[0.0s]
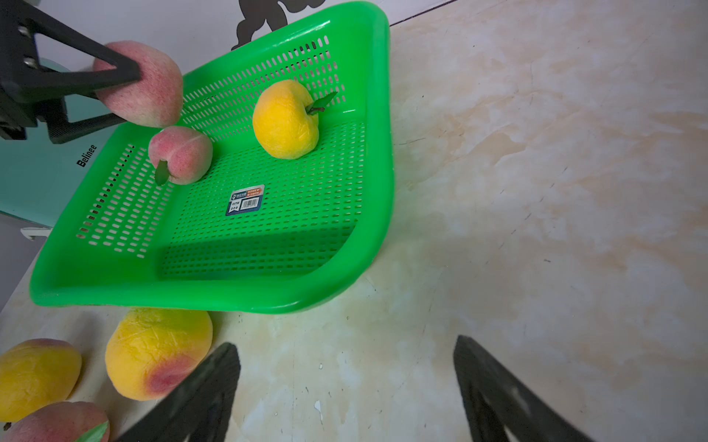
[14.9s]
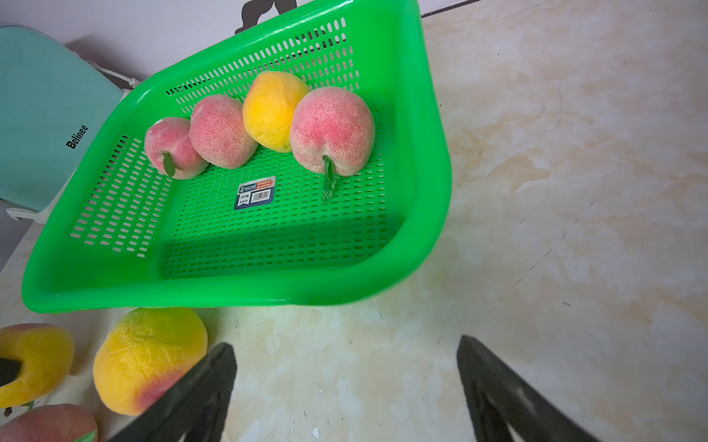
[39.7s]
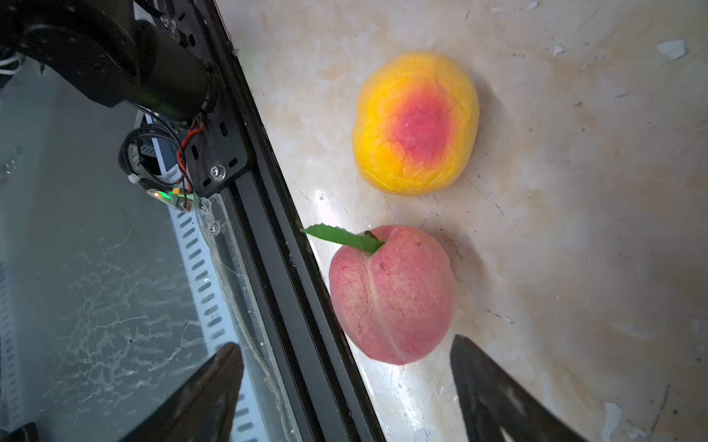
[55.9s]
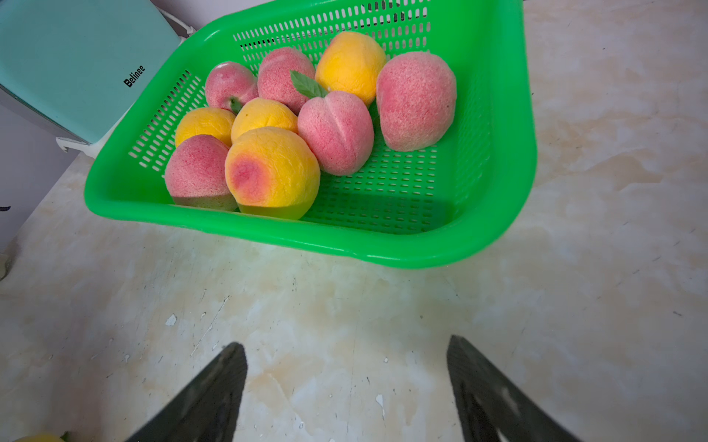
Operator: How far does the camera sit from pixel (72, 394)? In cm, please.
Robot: 25.8 centimeters.
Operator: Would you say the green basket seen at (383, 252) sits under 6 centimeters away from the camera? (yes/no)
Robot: No.
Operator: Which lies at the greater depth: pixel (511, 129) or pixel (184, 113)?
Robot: Pixel (184, 113).
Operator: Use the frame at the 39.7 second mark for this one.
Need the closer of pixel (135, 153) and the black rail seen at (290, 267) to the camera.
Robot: The black rail seen at (290, 267).
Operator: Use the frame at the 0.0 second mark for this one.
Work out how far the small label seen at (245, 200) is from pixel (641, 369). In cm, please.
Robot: 35.3 centimeters.
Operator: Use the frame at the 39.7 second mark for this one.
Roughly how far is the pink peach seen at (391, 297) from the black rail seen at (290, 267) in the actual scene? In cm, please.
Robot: 12.5 centimeters.
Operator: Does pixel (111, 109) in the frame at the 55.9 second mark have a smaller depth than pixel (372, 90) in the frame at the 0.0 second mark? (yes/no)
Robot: No.
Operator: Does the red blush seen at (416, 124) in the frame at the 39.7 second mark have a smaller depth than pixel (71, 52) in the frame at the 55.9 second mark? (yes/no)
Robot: Yes.
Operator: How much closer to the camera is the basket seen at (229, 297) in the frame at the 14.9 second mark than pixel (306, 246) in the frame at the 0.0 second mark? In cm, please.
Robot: 10.6 centimeters.
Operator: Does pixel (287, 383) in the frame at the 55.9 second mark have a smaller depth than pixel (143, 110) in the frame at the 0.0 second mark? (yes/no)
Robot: Yes.
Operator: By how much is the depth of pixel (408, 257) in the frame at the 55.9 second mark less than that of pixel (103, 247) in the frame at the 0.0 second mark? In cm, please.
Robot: 16.2 centimeters.
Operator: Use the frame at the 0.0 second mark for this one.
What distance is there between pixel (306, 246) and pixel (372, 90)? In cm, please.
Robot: 14.8 centimeters.
